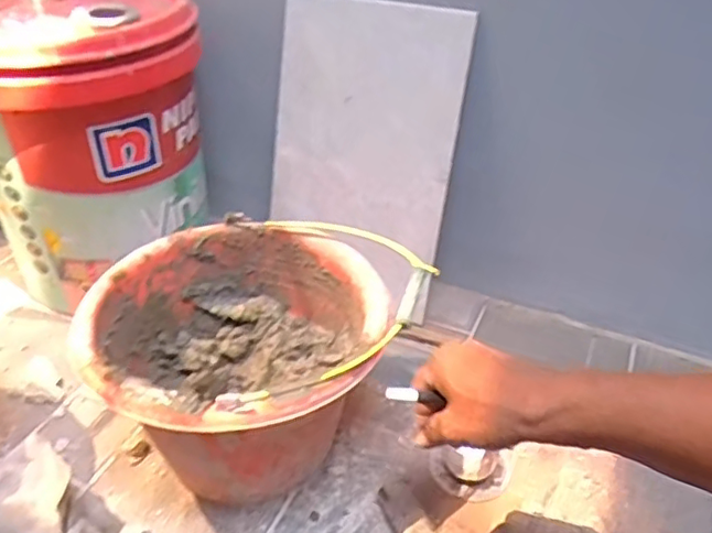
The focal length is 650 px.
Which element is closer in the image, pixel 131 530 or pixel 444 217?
pixel 131 530

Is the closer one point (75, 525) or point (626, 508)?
point (75, 525)

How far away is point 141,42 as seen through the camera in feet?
2.333

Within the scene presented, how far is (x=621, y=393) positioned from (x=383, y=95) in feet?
1.737

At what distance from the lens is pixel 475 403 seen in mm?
462

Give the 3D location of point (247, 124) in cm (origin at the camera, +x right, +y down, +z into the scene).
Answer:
(-17.2, -22.4, 103.0)

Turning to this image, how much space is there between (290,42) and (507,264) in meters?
0.403

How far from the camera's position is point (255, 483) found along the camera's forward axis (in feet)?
2.079

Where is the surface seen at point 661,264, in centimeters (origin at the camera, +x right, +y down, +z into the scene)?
(34.6, -0.2, 73.7)

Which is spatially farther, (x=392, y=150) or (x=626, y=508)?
(x=392, y=150)

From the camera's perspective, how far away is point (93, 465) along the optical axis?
708 mm

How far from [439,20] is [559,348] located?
45.9 cm

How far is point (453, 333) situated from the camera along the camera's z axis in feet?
2.871

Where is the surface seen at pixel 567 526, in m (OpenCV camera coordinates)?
(0.209, 0.259, 0.646)

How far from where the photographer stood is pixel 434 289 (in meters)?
0.932

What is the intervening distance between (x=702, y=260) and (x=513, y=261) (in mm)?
219

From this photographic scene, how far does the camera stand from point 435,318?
0.886 meters

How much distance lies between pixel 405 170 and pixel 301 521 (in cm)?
43.3

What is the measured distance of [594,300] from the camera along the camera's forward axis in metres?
0.830

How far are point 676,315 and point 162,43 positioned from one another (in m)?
0.686

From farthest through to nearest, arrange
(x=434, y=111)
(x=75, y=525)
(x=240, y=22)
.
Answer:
(x=240, y=22) → (x=434, y=111) → (x=75, y=525)

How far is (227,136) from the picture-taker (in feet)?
3.443

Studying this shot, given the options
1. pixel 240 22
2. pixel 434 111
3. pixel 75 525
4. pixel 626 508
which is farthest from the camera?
pixel 240 22
